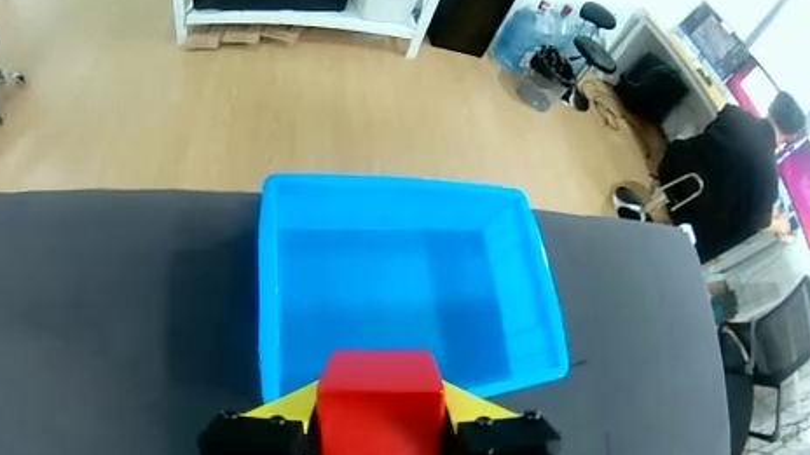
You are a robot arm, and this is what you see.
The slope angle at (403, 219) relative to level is 84 degrees.
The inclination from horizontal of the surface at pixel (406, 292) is 4 degrees.
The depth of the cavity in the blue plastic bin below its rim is 7.1 centimetres.
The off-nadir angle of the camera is 34 degrees.
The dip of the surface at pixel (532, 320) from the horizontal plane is 88 degrees.
